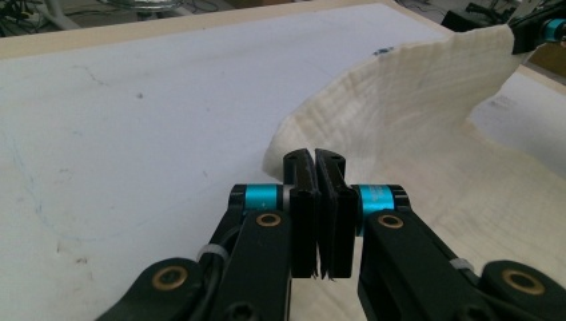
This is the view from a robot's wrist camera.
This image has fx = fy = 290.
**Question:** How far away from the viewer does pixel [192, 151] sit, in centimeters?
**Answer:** The camera sees pixel [192, 151] at a depth of 21.7cm.

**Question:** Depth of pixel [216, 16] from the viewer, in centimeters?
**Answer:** The camera sees pixel [216, 16] at a depth of 38.5cm.

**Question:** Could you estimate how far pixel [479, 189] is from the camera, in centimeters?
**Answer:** The range from the camera to pixel [479, 189] is 25.1cm.

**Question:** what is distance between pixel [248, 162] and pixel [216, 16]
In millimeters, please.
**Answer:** The segment joining pixel [248, 162] and pixel [216, 16] has a length of 261mm.

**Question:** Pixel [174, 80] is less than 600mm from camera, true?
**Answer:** yes

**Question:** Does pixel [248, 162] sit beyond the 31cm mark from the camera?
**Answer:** no

